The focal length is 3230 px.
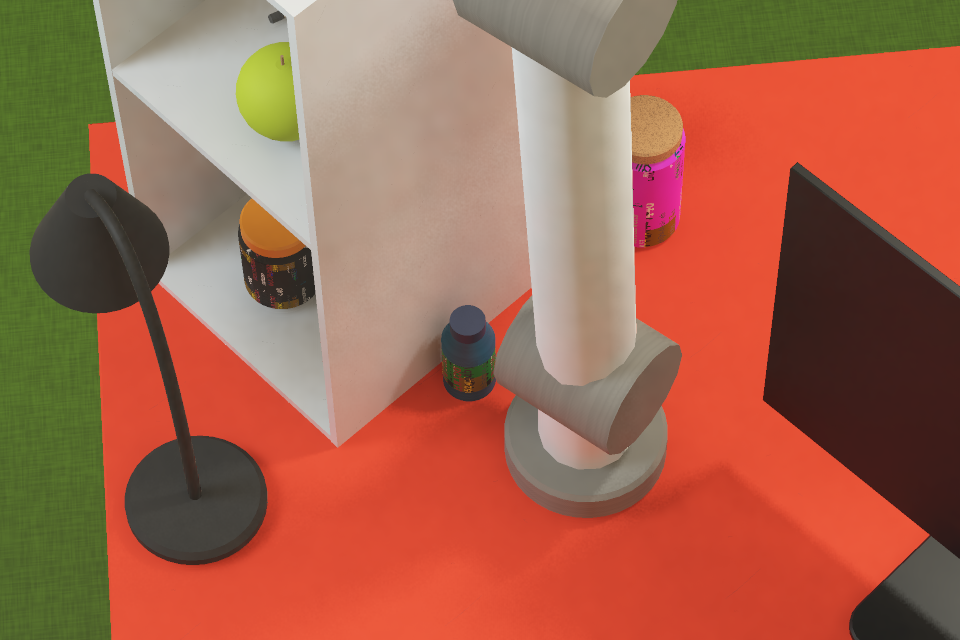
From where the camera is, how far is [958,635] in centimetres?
260.4

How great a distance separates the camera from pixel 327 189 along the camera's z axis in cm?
241.0

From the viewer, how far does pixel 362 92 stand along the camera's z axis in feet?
7.724

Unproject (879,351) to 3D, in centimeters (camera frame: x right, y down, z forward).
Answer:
(30.2, 2.4, 244.0)

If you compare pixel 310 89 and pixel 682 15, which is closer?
pixel 310 89

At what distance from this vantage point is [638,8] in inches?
82.75

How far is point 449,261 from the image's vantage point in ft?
8.678

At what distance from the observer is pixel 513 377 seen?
2.581 metres

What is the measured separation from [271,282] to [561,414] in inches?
12.38

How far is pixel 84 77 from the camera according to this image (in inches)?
152.89

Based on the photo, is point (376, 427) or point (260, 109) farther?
point (376, 427)

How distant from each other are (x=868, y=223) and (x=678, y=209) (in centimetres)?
48.0

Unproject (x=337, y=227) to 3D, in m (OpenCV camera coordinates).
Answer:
(-0.109, -0.071, 2.461)

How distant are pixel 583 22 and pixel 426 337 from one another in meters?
0.670

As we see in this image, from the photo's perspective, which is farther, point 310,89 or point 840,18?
point 840,18

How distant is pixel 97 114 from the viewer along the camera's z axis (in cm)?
385.4

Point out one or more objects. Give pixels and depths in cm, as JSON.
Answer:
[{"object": "bottle", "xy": [468, 354], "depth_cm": 268.1}]

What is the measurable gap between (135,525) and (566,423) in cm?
37.3
